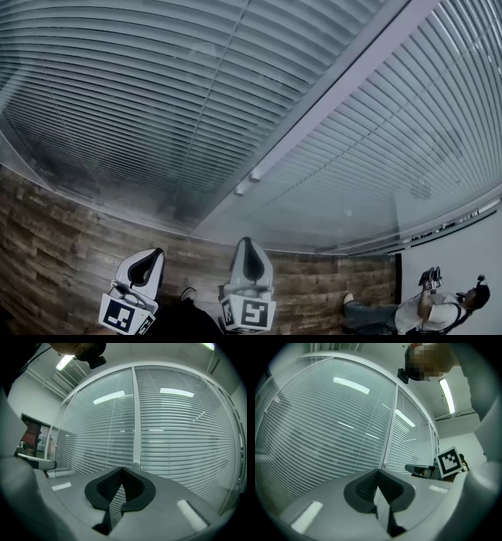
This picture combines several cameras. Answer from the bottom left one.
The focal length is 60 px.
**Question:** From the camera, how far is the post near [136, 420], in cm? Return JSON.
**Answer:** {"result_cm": 30.2}

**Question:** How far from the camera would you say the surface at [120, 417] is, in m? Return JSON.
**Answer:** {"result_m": 0.363}

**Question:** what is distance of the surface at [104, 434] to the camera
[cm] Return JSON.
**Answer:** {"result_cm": 37.6}

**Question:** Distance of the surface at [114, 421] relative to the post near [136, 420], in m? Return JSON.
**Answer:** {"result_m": 0.150}

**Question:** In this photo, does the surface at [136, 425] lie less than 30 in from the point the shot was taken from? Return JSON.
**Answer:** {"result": true}

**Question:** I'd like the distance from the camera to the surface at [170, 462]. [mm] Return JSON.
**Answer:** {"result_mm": 227}

